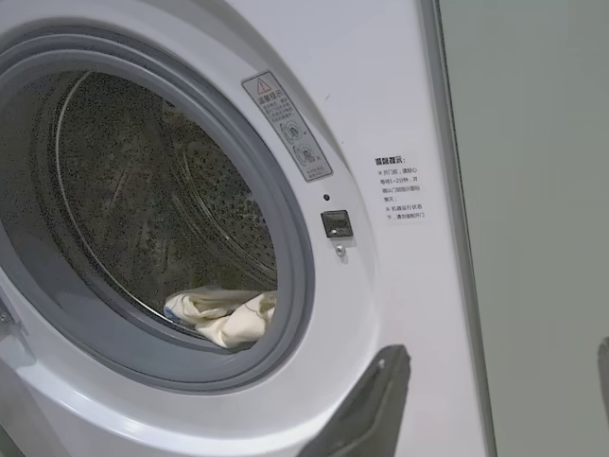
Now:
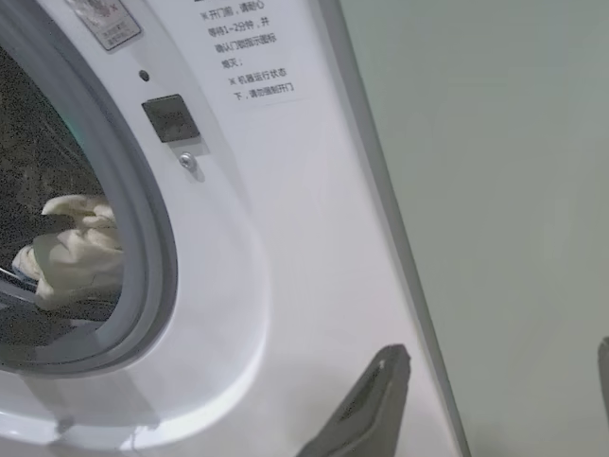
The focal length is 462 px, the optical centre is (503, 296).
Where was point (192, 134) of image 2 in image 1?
[348, 234]
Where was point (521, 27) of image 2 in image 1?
[565, 192]
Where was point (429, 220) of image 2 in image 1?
[495, 300]
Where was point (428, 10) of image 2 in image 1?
[512, 180]
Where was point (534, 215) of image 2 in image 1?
[565, 301]
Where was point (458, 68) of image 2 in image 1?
[525, 211]
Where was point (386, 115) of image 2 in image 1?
[477, 234]
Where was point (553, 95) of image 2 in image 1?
[582, 229]
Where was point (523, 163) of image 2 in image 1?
[560, 268]
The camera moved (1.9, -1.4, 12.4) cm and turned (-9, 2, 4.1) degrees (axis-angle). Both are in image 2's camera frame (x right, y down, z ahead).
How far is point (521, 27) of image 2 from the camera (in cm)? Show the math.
Match in image 1: (565, 192)
Lens distortion: small
Without the rotation = (565, 192) rotated by (9, -2, -4.1) degrees = (541, 109)
Shift in y = 109 - 27 = 82 px
Pixels from centre = 109 - 296 = -187 px
Depth = (focal length * move down - pixels from centre * move ahead) / shift = (462 * (-1.4) - (-187) * 12.4) / 82 = (-646.8 - (-2318.8)) / 82 = 1672 / 82 = 20.4 cm
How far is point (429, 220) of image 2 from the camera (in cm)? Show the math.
Match in image 1: (495, 300)
Lens distortion: small
Without the rotation = (495, 300) rotated by (9, -2, -4.1) degrees = (476, 228)
Shift in x = 476 - 429 = 47 px
Pixels from centre = 476 - 503 = -27 px
Depth = (focal length * move right - pixels from centre * move ahead) / shift = (462 * 1.9 - (-27) * 12.4) / 47 = (877.8 - (-334.8)) / 47 = 1212.6 / 47 = 25.8 cm
